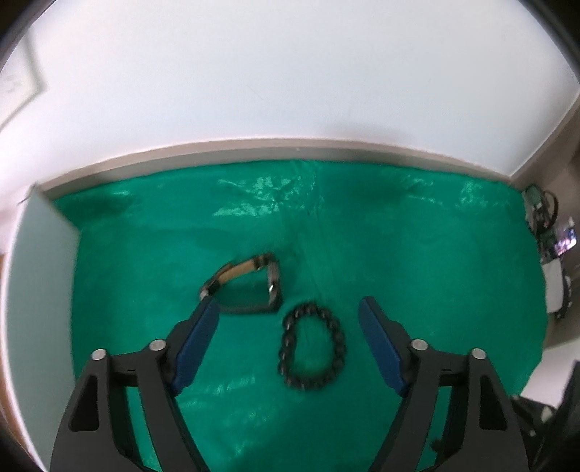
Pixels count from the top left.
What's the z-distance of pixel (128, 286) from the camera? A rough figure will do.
17 cm

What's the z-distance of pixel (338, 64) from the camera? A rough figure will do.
15 cm

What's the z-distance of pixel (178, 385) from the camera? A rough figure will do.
6 cm

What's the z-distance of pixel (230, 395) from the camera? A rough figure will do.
15 cm

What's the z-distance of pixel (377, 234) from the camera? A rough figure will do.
23 cm

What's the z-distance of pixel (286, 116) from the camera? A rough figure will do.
20 cm

